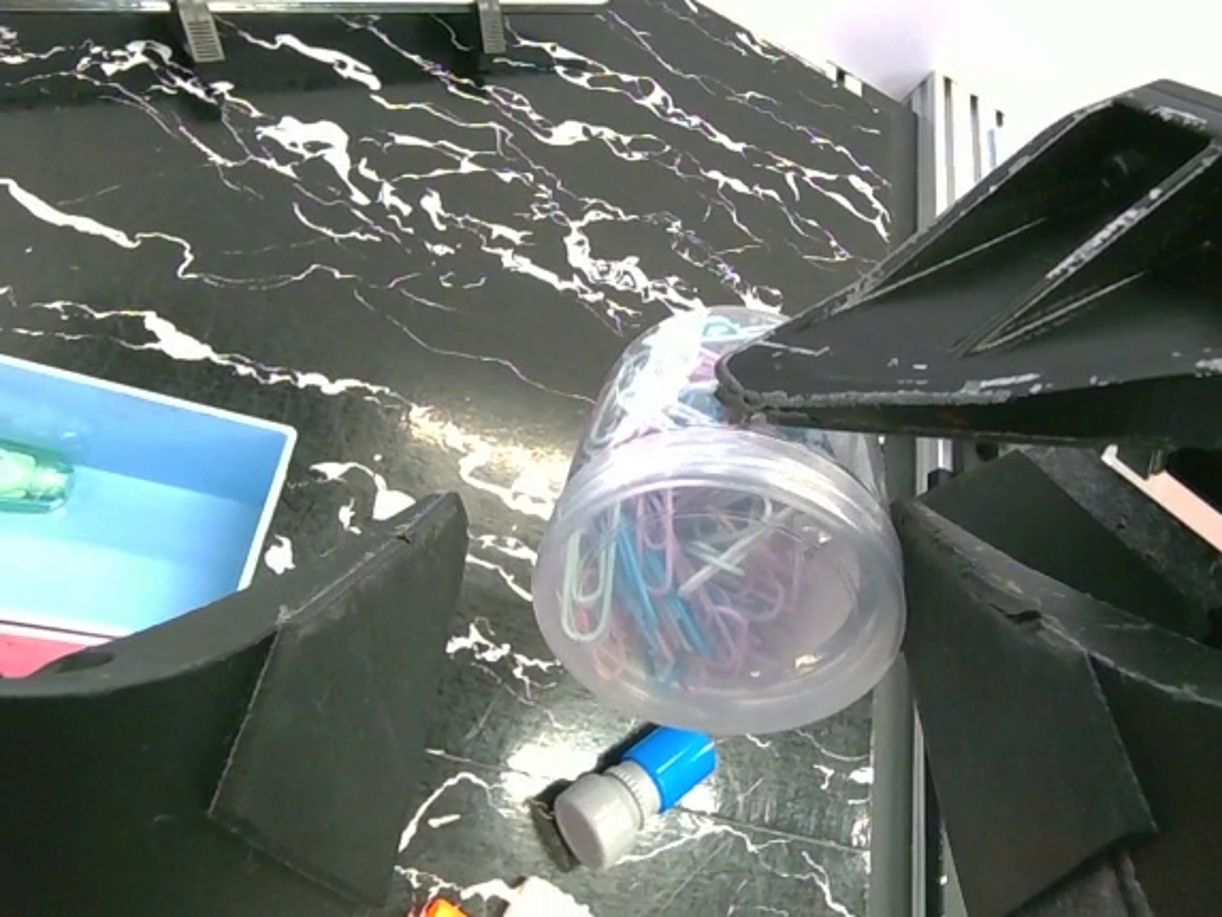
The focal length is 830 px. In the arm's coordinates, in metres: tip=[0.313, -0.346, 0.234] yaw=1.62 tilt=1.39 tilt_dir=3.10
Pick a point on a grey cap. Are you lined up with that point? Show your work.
Grey cap: pixel (630, 792)
Where the gripper would land if it went straight down: (674, 520)
Error right in the picture ~ 0.079 m (measured parallel to the ground, though from here the point appears left of the landing spot)
Error up in the picture ~ -0.030 m
Picture right, in the arm's axes = (cos(yaw), sin(yaw)) = (cos(1.62), sin(1.62)) = (-0.049, 0.999)
Picture up, in the arm's axes = (-sin(yaw), cos(yaw)) = (-0.999, -0.049)
Move = error right * picture right + error up * picture up = 0.079 * (-0.049, 0.999) + (-0.030) * (-0.999, -0.049) = (0.026, 0.080) m
Target = tip + move = (0.313, -0.346) + (0.026, 0.080) = (0.339, -0.266) m
Distance to move = sqrt(0.026**2 + 0.080**2) = 0.084 m
Lined up (within 0.02 m)? 0.084 >= 0.02, so no
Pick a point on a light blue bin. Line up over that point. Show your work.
Light blue bin: pixel (173, 536)
Where the gripper would land if it went straight down: (674, 520)
Error right in the picture ~ -0.101 m
Error up in the picture ~ 0.049 m
Picture right, in the arm's axes = (cos(yaw), sin(yaw)) = (cos(1.62), sin(1.62)) = (-0.049, 0.999)
Picture up, in the arm's axes = (-sin(yaw), cos(yaw)) = (-0.999, -0.049)
Move = error right * picture right + error up * picture up = -0.101 * (-0.049, 0.999) + 0.049 * (-0.999, -0.049) = (-0.044, -0.103) m
Target = tip + move = (0.313, -0.346) + (-0.044, -0.103) = (0.269, -0.449) m
Distance to move = sqrt((-0.044)**2 + (-0.103)**2) = 0.112 m
Lined up before the move (within 0.02 m)? 0.112 >= 0.02, so no
